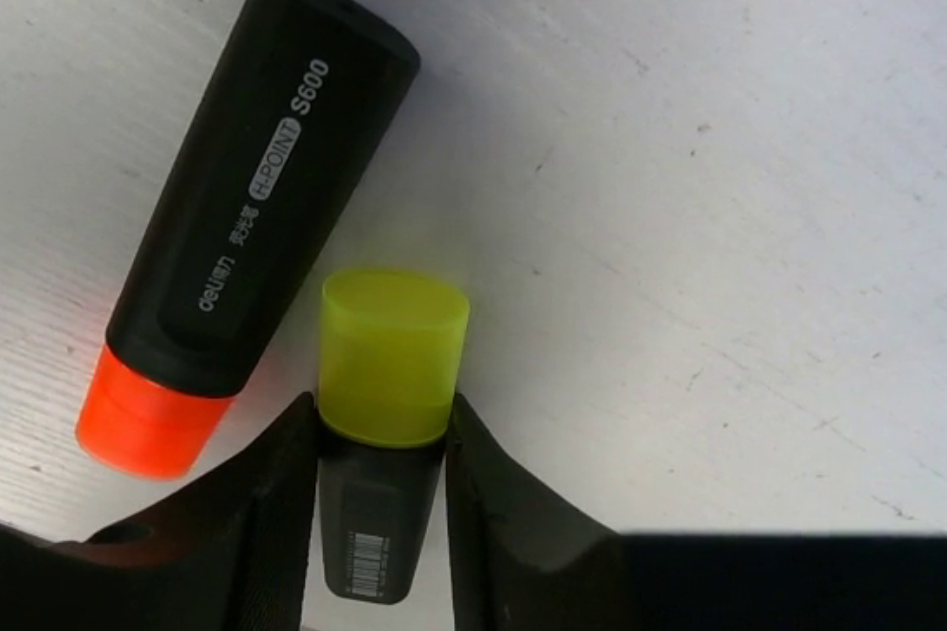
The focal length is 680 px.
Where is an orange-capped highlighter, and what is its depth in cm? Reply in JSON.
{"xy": [314, 75], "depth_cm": 8.9}
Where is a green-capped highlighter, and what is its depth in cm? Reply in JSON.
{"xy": [391, 325], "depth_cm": 11.4}
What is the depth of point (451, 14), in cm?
9.3
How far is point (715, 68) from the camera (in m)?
0.096
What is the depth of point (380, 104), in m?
0.094
